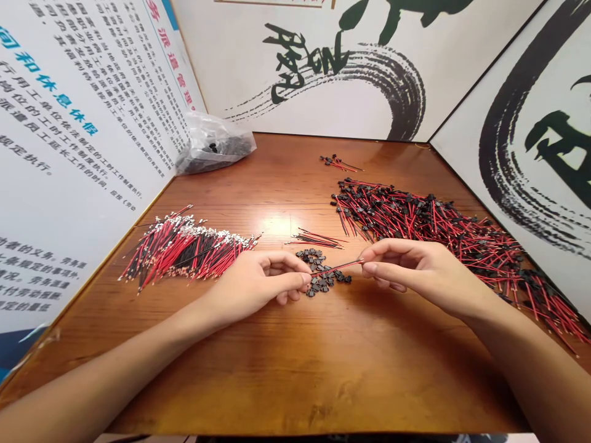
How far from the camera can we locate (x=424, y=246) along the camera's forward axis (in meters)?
0.193

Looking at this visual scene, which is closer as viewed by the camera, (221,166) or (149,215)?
(149,215)

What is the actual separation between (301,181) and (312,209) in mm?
104

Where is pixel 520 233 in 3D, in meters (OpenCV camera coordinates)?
(0.381, 0.027, 0.350)

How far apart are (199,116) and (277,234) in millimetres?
304

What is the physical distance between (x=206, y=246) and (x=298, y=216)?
16.1cm

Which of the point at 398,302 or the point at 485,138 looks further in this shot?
the point at 485,138

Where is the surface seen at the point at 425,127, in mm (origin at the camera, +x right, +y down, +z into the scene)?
(347, -335, 549)

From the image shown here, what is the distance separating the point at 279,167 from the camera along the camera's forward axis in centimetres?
45.0

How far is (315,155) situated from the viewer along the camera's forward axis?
0.493 m

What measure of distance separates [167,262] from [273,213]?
0.609ft

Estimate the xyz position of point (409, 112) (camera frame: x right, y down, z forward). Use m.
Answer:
(0.280, -0.356, 0.506)

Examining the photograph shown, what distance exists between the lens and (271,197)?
37.8cm

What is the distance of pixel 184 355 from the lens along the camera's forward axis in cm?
21.2

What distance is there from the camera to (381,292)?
0.269 meters

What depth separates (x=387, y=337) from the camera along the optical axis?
23.3 cm

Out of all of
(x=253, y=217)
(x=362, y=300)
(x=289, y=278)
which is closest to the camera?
(x=289, y=278)

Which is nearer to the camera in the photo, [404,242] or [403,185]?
[404,242]

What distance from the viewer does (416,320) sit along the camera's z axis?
0.816 ft

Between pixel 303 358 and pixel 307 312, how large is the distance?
5.7 cm

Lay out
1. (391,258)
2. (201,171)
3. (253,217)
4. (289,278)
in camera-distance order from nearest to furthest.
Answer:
(289,278)
(391,258)
(253,217)
(201,171)

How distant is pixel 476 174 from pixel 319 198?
1.140 ft

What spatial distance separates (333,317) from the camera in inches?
9.50
